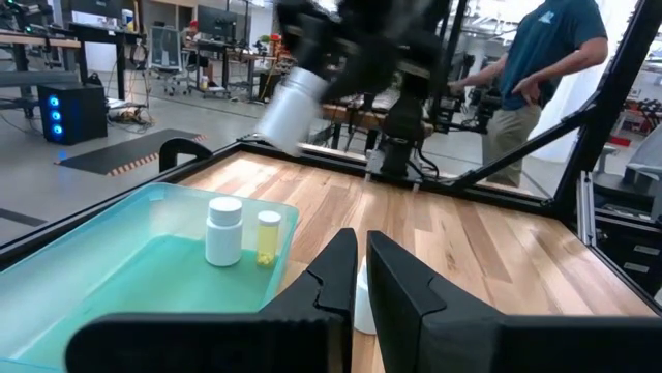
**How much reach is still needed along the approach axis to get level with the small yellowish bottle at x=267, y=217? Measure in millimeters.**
Around 252 millimeters

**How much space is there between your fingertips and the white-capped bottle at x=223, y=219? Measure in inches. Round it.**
Around 11 inches

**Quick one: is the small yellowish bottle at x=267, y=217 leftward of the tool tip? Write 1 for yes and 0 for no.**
1

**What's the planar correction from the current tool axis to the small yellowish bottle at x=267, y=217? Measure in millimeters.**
Left 86 millimeters, down 104 millimeters

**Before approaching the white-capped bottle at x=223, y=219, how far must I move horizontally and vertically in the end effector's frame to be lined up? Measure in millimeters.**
Left 130 millimeters, down 98 millimeters

